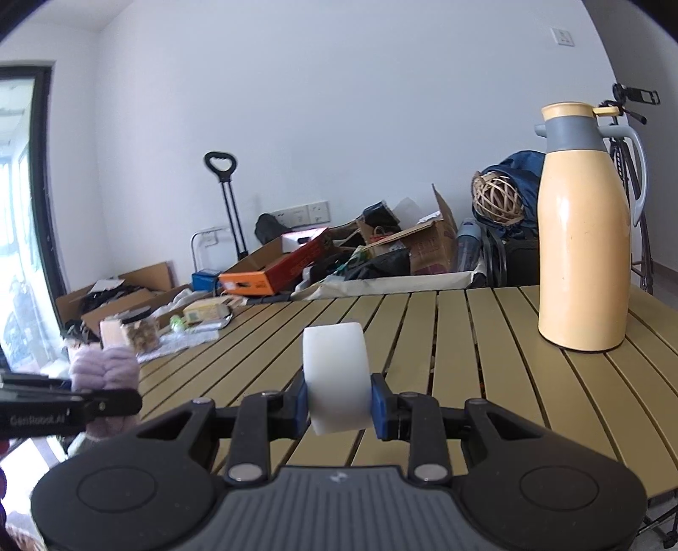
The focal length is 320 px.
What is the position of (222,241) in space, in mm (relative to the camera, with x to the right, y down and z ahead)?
(-588, -316, 1463)

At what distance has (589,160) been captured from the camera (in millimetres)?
252

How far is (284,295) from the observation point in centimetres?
84.6

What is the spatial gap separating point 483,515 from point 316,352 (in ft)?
0.329

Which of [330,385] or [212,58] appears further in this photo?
[212,58]

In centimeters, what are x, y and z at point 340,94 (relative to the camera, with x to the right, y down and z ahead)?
(-0.1, -85.5, 107.2)

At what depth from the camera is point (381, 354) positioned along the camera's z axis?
0.441 m

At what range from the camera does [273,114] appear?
46.15 inches

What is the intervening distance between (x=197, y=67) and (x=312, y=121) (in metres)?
0.792

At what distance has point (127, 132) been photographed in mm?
1397

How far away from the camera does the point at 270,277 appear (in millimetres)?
845

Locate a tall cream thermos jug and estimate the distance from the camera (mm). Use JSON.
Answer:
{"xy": [587, 237], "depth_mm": 276}

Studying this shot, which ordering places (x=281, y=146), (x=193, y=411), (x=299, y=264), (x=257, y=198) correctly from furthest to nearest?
1. (x=257, y=198)
2. (x=281, y=146)
3. (x=299, y=264)
4. (x=193, y=411)

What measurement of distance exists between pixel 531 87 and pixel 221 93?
4.509ft

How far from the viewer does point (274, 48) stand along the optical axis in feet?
3.446

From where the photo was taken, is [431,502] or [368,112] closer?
[431,502]

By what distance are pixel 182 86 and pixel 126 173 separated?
650 millimetres

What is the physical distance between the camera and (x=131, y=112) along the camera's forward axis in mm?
1343
